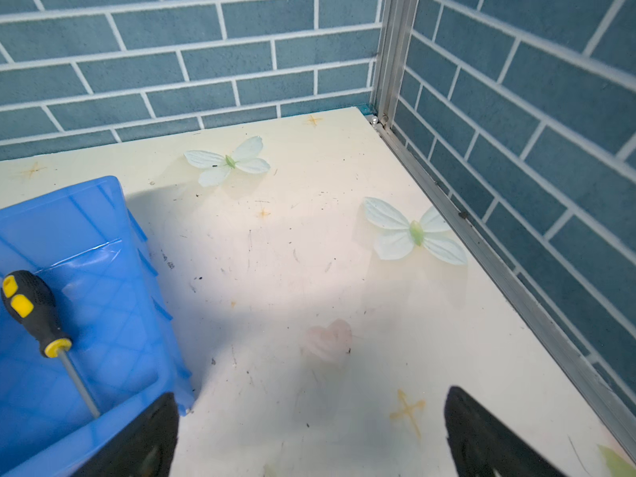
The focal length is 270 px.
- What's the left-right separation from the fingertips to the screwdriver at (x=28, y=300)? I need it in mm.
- Left by 206 millimetres
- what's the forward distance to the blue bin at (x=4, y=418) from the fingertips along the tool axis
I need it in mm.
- 52 millimetres
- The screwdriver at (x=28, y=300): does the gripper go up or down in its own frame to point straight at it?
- Down
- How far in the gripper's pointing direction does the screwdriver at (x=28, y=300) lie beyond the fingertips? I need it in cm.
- 10.4 centimetres
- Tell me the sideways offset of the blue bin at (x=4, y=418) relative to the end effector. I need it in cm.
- Left by 19.9 centimetres
